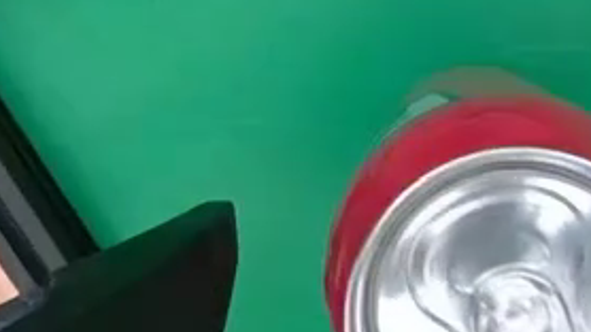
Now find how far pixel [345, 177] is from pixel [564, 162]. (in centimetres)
13.2 cm

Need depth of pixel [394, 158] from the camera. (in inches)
4.5 in

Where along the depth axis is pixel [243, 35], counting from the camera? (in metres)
0.224 m

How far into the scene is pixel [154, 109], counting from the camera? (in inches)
9.3 in

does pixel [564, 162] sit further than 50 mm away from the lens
yes

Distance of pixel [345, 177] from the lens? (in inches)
9.1 in

